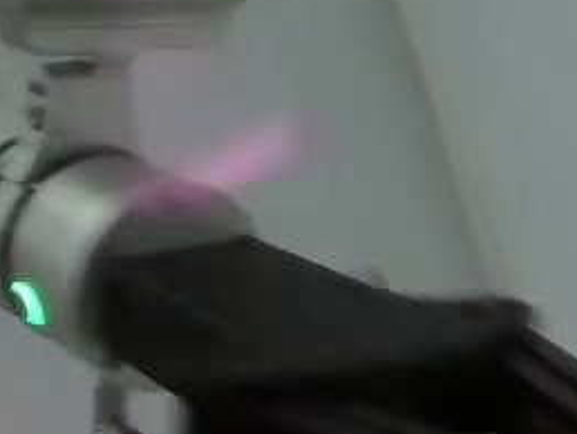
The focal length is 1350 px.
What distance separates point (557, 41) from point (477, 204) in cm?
15.3

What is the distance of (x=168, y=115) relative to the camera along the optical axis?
0.836 metres

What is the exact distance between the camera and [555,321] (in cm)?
87.1

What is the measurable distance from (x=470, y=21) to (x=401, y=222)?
0.143 m

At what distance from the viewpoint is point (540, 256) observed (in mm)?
866

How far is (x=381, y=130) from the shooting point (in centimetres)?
89.6

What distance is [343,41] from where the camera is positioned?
884mm

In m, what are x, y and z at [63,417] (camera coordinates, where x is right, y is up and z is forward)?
(-0.135, -0.120, 0.816)

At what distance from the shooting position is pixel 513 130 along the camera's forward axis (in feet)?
2.777

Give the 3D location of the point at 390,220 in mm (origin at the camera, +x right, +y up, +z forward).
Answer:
(67, -2, 899)

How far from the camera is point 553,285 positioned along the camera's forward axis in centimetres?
86.4

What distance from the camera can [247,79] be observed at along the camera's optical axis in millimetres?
858

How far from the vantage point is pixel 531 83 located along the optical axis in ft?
2.677

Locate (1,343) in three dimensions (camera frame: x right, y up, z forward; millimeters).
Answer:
(-170, -75, 800)
